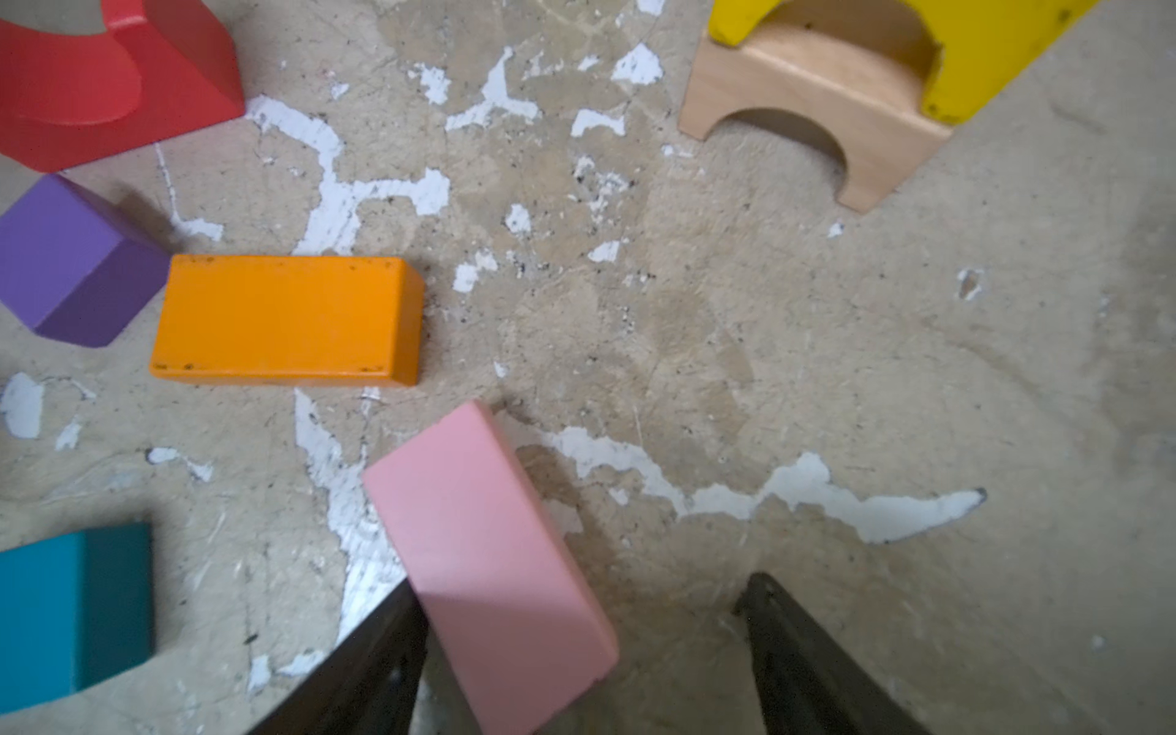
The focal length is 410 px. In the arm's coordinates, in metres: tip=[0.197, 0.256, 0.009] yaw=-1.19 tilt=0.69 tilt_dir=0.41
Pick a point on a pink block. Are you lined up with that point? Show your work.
Pink block: at (490, 559)
Where the gripper would land, going straight down: (581, 600)
Gap right in the image: about -0.018 m
Gap up in the image: about 0.011 m
Image right, in the arm's axes = (cos(yaw), sin(yaw)) = (cos(-1.19), sin(-1.19)) = (0.372, -0.928)
Image up, in the arm's axes = (-sin(yaw), cos(yaw)) = (0.928, 0.372)
Move = gap right * image right + gap up * image up = -0.018 * (0.372, -0.928) + 0.011 * (0.928, 0.372) = (0.004, 0.021) m
New position = tip + move = (0.197, 0.256) + (0.004, 0.021) = (0.201, 0.277) m
Length of the move = sqrt(0.004^2 + 0.021^2) = 0.021 m
Lined up (within 0.02 m)? 0.021 >= 0.02, so no
